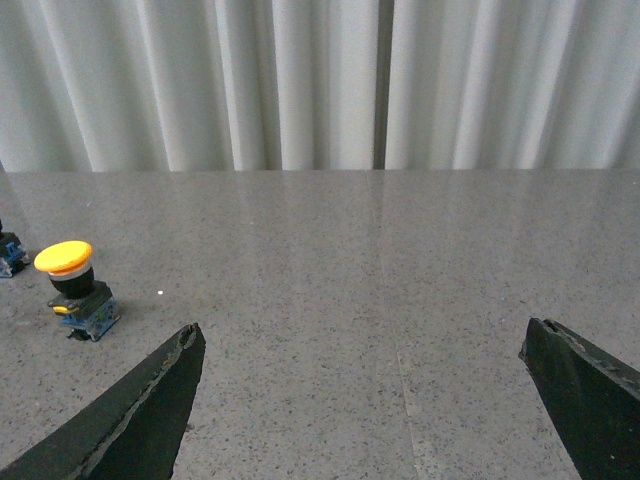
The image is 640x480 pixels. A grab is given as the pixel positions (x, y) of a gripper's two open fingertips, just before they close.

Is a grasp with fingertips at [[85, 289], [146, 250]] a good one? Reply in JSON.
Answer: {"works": false, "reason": "finger_hits_object"}

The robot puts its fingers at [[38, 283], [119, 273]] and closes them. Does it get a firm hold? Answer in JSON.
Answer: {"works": true}

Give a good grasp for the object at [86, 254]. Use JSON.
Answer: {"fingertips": [[32, 300], [115, 272]]}

